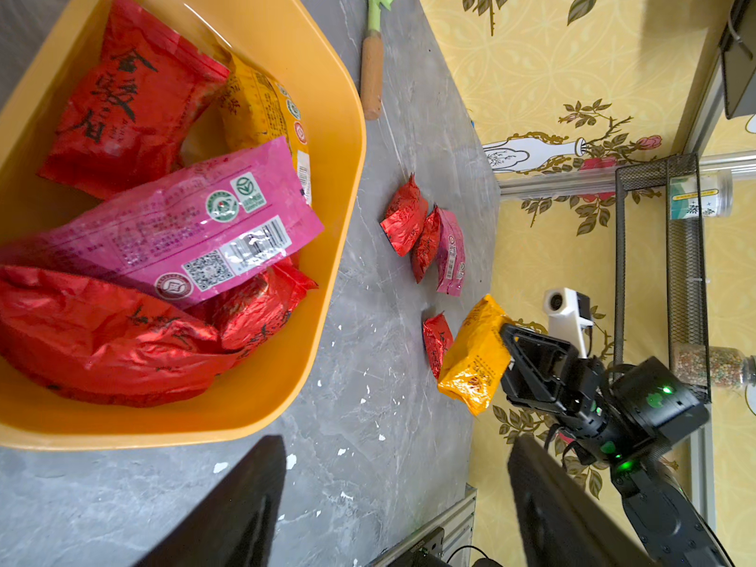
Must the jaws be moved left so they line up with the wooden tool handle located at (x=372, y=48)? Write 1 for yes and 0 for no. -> 1
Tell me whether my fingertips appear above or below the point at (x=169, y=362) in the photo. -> below
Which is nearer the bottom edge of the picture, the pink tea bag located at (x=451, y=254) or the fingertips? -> the fingertips
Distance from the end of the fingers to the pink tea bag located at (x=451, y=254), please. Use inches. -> 16.5 in
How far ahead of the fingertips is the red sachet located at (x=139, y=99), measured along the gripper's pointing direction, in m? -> 0.110 m
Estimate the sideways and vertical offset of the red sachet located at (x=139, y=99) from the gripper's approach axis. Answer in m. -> 0.121 m to the left / 0.090 m up
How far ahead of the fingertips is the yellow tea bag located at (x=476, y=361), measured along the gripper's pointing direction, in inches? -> 7.1 in
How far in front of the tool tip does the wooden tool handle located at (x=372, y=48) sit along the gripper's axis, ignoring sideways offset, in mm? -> 350 mm
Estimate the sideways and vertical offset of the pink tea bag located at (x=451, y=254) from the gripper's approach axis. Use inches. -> 3.7 in to the right / 4.3 in down
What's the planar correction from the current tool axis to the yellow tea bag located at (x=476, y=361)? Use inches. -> 3.3 in to the right / 4.8 in down
